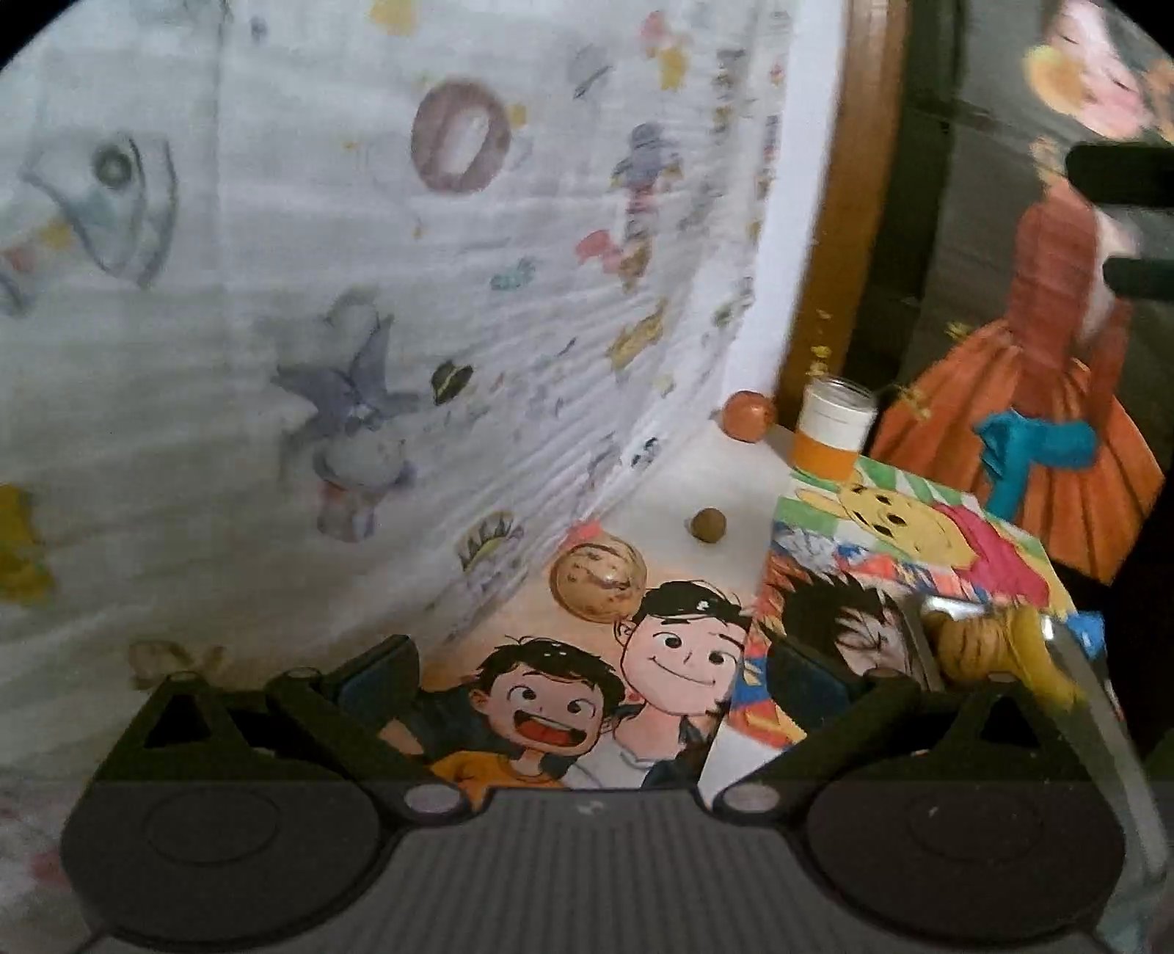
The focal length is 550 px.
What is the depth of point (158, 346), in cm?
7.9
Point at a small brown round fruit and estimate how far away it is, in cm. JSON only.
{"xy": [706, 525], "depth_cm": 41.5}
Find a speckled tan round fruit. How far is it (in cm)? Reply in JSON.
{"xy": [599, 580], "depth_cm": 29.3}
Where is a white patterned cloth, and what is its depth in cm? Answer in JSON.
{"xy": [309, 309], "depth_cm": 11.0}
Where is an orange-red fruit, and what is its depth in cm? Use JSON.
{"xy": [749, 415], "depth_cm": 61.0}
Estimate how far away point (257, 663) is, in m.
0.128
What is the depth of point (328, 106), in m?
0.086
